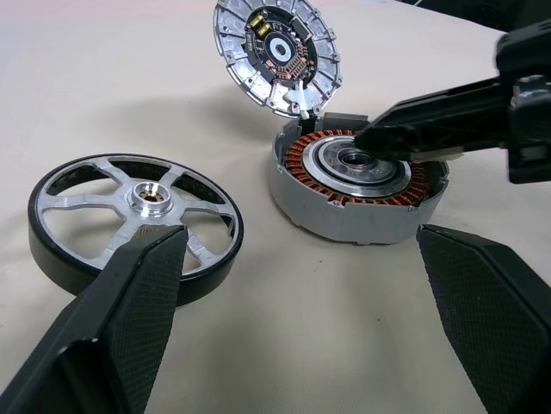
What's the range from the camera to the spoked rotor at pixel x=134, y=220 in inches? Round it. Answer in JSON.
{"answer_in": 5}

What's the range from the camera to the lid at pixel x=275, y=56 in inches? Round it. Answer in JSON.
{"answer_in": 8}

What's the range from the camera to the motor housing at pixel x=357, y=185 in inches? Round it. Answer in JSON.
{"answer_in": 7}

